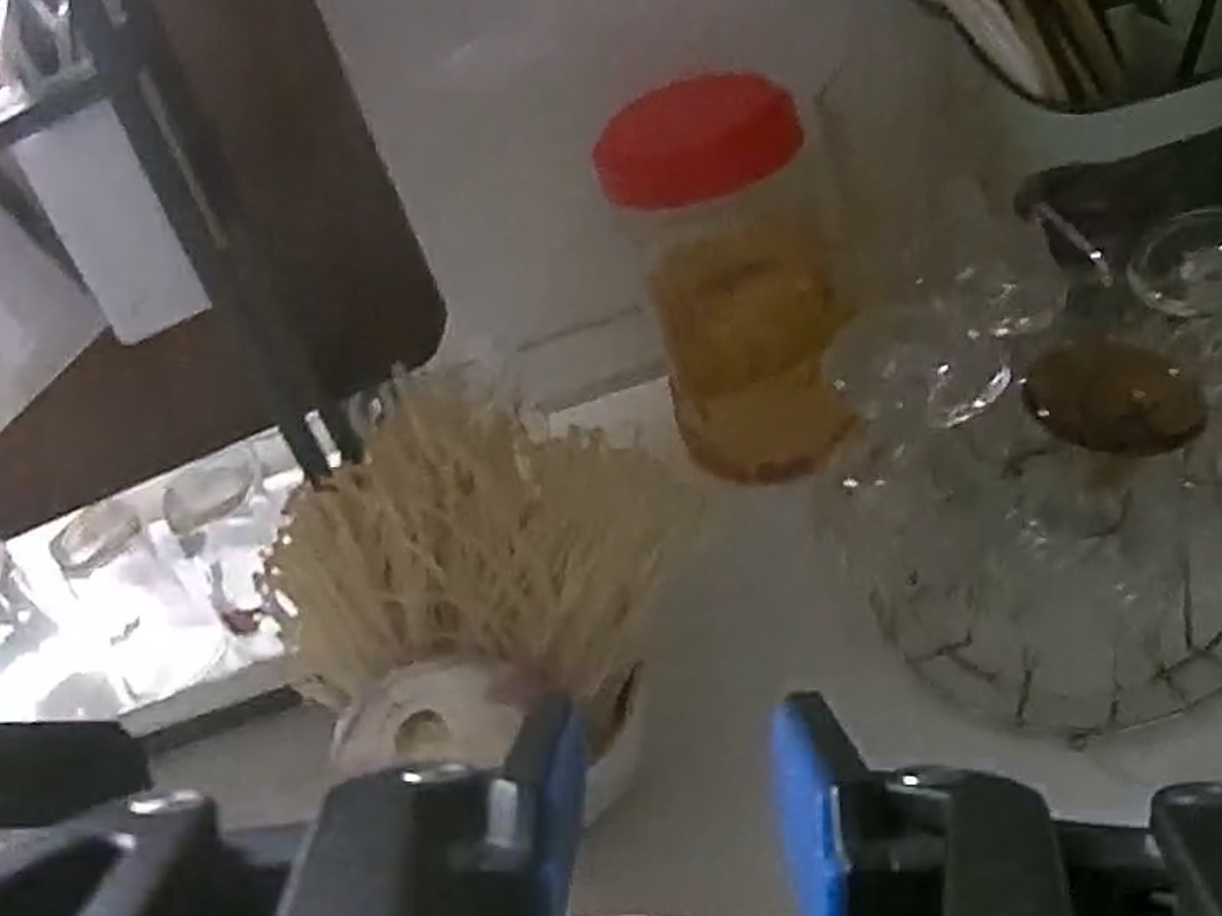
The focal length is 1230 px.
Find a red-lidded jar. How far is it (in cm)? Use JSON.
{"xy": [710, 182], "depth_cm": 50.8}
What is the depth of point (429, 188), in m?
0.57
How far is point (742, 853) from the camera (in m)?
0.42
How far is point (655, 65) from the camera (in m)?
0.56
